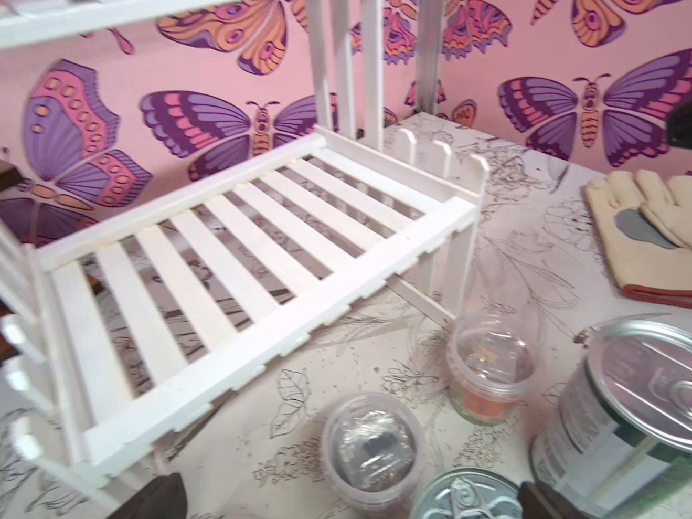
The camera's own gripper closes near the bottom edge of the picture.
Query: What side-to-side motion aligns the claw with the watermelon-labelled can near (659, 405)? Round it.
Result: Right 0.15m.
Query: How far forward along the approach axis does the watermelon-labelled can near (659, 405) sit relative to the gripper's fingertips? Round it.
Result: 0.07m.
